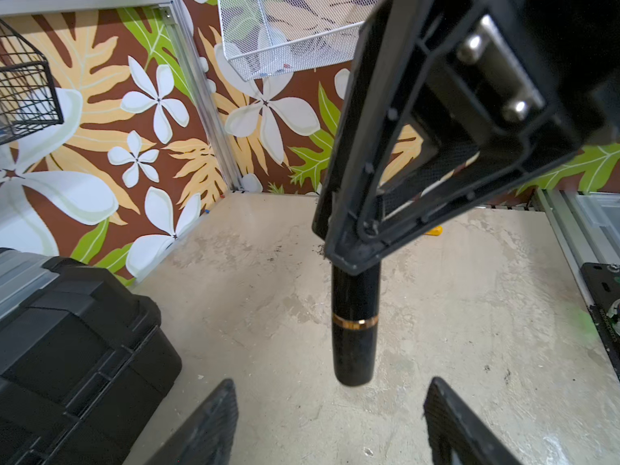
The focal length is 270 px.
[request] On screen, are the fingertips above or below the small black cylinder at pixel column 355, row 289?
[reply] Below.
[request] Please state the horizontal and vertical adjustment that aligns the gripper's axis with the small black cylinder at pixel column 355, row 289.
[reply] 8mm right and 26mm up.
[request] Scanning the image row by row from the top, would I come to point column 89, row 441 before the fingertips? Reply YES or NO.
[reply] NO.
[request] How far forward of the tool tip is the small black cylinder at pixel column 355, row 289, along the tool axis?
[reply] 21mm forward.
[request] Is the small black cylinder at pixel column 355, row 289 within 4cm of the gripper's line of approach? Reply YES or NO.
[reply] YES
